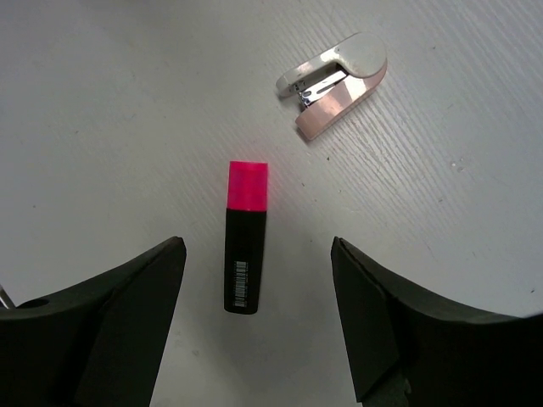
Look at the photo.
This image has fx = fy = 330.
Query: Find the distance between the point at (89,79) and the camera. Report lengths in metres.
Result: 0.245 metres
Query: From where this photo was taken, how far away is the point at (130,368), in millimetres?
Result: 94 millimetres
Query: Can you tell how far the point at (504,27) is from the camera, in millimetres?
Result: 203 millimetres
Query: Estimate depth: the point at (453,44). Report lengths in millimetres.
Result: 208 millimetres
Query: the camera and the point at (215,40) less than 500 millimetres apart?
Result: yes
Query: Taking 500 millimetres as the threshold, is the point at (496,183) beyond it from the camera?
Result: no
